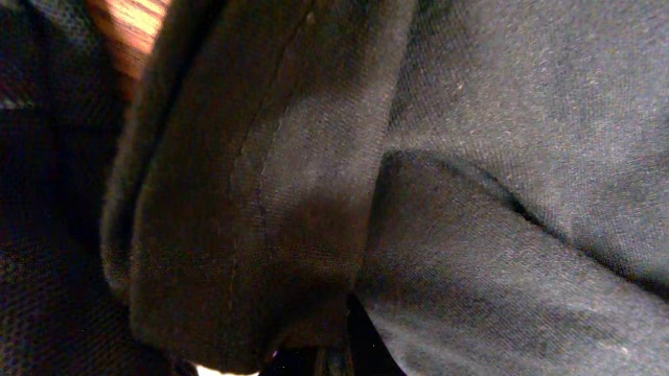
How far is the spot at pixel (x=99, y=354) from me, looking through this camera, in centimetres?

5.2

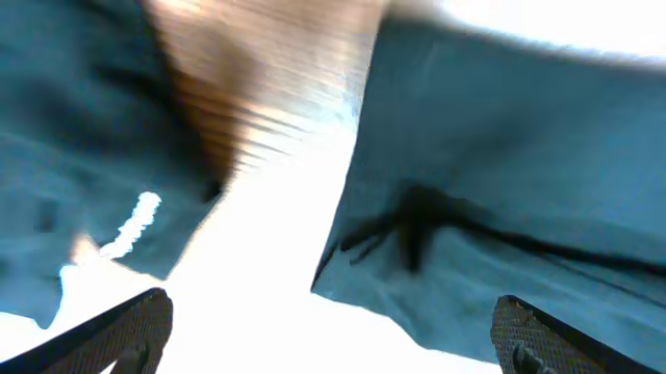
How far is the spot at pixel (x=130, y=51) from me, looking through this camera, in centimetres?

12.6

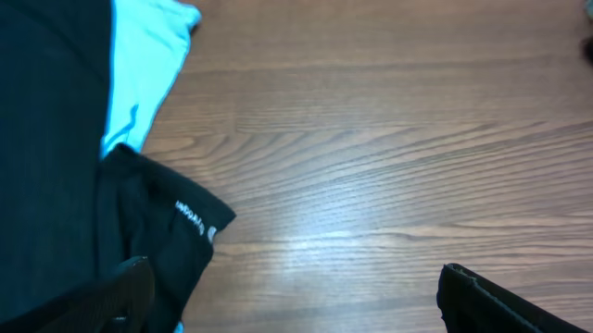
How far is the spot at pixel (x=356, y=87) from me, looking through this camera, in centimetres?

37.8

